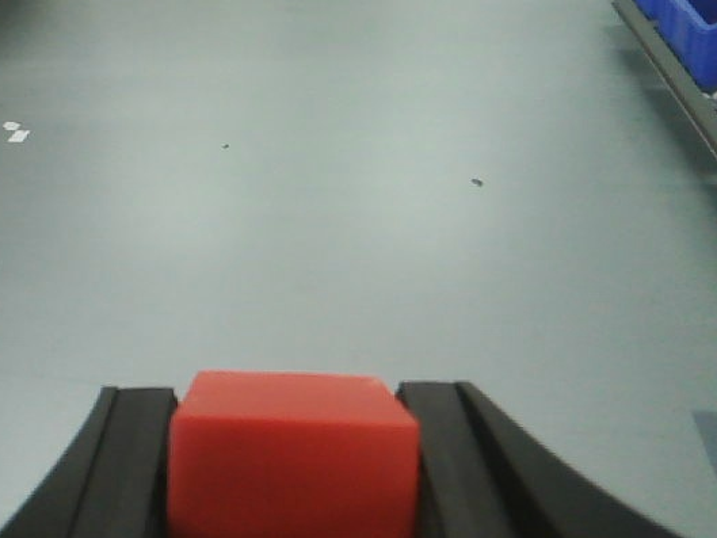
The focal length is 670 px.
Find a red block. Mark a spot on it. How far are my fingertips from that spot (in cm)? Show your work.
Where the fingertips would meet: pixel (284, 415), depth ≈ 12.0 cm
Red block: pixel (292, 480), depth ≈ 8.8 cm
Ahead = object depth - fingertip depth = 8.8 - 12.0 = -3.2 cm
Right of the fingertips ≈ 0.1 cm
Down from the fingertips ≈ 0.0 cm
Distance = √(ahead² + right² + down²) = √((-3.2)² + 0.1² + 0.0²) = 3.2 cm
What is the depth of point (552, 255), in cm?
156.0
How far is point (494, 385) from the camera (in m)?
1.400
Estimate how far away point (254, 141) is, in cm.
203.8
